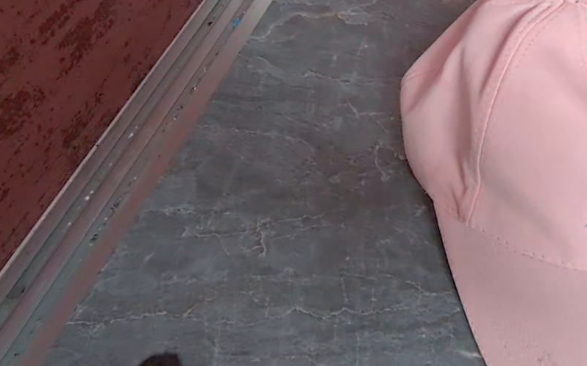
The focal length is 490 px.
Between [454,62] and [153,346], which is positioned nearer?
[454,62]

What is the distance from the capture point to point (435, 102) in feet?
0.929

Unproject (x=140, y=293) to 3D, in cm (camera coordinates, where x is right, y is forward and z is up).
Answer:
(-7.8, 31.8, -5.4)

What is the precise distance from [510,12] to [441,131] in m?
0.077

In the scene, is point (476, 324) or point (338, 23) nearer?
point (476, 324)

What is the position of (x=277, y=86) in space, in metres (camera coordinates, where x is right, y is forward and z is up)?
(-0.010, 0.377, 0.068)

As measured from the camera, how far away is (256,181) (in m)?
0.343

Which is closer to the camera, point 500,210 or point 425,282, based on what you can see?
point 500,210

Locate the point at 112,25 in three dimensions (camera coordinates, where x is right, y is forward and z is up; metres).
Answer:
(-0.127, 0.395, 0.111)

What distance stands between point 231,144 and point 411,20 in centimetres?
17.6

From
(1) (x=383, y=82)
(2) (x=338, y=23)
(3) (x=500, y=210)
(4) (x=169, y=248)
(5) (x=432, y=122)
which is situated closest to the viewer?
(3) (x=500, y=210)

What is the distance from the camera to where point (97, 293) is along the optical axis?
1.054 ft

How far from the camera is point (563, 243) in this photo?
0.815ft

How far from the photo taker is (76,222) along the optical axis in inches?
14.75

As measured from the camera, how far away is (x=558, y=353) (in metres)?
0.251

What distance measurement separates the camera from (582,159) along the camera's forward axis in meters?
0.229

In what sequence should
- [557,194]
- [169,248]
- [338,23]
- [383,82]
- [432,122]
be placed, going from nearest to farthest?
[557,194] < [432,122] < [169,248] < [383,82] < [338,23]

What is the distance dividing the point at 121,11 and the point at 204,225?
0.173m

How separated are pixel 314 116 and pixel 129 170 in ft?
0.418

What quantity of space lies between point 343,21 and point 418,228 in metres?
0.180

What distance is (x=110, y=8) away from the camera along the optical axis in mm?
386

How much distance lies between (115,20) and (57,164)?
4.03 inches

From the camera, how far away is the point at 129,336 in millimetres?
309
